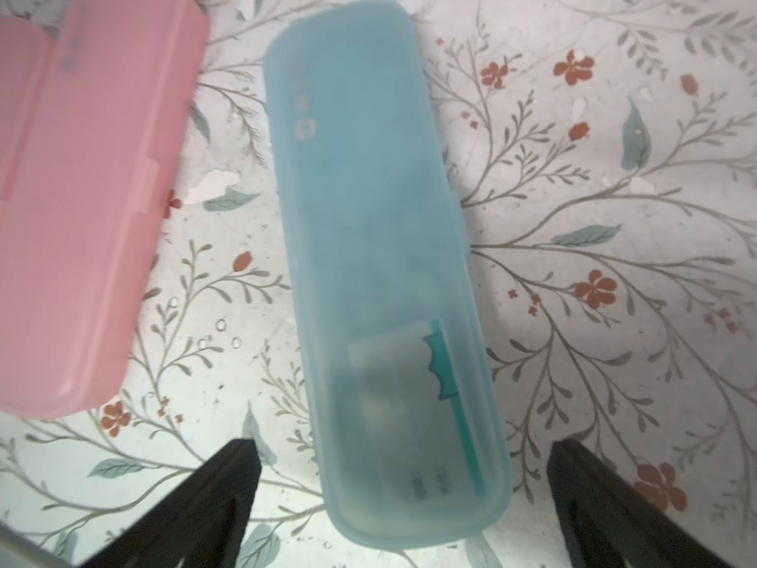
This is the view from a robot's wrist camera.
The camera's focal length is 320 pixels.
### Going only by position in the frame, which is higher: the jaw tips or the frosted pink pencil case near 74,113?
the frosted pink pencil case near 74,113

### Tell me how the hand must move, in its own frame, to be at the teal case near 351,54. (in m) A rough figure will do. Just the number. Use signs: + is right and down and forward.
(-0.03, -0.11, 0.14)

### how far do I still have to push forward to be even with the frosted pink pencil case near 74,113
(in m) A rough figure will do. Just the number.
0.13

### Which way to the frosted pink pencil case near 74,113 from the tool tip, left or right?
left

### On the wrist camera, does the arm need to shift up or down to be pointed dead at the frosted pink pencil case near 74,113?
up

